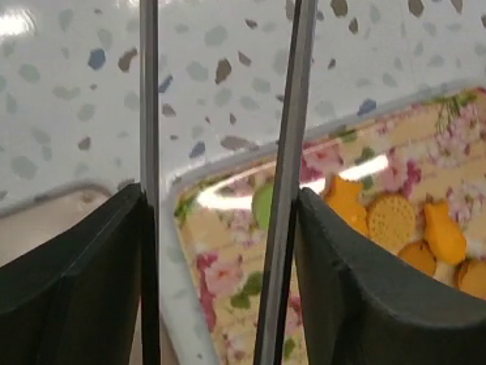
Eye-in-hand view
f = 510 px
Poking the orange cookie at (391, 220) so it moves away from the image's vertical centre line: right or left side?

left

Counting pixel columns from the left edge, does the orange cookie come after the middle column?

yes

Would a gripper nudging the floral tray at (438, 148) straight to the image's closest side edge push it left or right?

right

